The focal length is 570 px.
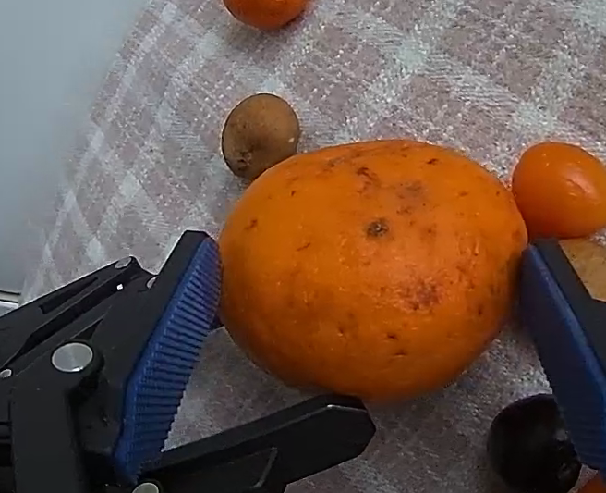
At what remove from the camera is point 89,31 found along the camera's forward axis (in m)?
0.28

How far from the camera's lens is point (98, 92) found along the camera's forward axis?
30.4 centimetres

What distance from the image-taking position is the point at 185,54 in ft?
0.83

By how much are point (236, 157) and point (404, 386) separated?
4.20 inches

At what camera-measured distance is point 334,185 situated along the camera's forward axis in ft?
0.39

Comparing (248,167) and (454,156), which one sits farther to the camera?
(248,167)

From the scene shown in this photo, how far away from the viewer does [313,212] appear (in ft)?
0.38

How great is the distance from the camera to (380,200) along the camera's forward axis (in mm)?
113

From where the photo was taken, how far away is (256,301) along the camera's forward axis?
0.12 metres

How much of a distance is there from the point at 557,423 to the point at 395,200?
0.218 ft

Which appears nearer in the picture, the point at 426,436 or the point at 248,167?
the point at 426,436

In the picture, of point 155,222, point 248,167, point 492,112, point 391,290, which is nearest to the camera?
point 391,290

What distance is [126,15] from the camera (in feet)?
0.94

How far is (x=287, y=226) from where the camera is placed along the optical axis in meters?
0.12

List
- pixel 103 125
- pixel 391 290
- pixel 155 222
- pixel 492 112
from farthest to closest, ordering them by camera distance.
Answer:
pixel 103 125, pixel 155 222, pixel 492 112, pixel 391 290

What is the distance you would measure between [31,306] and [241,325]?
0.384ft

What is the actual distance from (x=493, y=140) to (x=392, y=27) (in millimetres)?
58

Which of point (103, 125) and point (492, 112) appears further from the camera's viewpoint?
point (103, 125)

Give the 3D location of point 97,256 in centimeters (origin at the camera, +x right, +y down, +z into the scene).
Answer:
(-10.3, 0.9, 27.5)

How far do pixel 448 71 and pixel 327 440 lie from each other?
0.12m

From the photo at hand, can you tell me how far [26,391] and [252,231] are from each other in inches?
2.36

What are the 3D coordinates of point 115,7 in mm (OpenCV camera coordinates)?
(-106, -125, 280)

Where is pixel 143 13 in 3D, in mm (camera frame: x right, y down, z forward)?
(-91, -123, 286)
